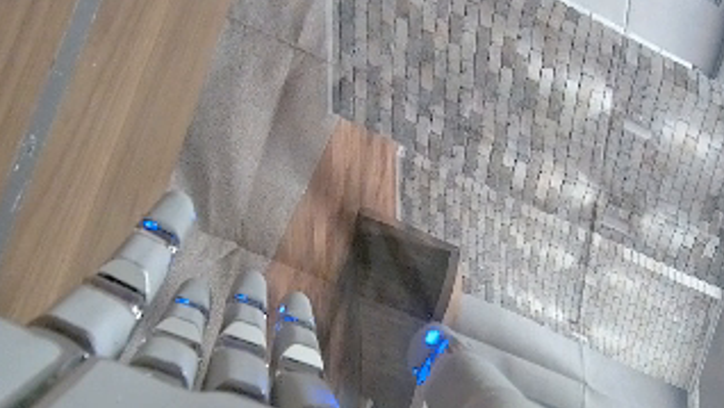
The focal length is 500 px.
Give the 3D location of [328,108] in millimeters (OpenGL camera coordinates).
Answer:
(-38, 95, -574)

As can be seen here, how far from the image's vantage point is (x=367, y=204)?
550 millimetres

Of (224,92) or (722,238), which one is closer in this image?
(224,92)

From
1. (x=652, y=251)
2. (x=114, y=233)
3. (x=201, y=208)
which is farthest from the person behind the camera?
(x=652, y=251)

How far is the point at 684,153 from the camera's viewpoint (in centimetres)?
70.7

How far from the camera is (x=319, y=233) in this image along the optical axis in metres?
0.530

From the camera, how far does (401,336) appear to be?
1.709 feet

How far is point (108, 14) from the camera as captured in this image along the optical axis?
0.257 m

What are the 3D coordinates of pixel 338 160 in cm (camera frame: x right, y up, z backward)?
(-2.8, 4.1, -55.7)

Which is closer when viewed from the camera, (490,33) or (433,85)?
(433,85)

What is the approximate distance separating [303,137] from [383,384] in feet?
0.839

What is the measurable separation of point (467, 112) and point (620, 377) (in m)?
0.333

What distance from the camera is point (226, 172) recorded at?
0.521 m

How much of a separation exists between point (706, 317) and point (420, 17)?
0.495m

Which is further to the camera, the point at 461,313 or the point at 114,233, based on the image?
the point at 461,313

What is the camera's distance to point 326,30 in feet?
1.982

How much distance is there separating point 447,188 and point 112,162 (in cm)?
37.4

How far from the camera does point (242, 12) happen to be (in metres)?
0.578

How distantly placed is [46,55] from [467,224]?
0.455 m

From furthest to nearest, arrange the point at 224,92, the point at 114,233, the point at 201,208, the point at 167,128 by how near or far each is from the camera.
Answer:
the point at 224,92 → the point at 201,208 → the point at 167,128 → the point at 114,233

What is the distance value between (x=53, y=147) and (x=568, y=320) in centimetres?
54.0

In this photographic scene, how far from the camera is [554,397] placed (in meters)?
0.540

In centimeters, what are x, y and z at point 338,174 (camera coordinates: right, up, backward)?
(-2.7, 2.7, -55.2)
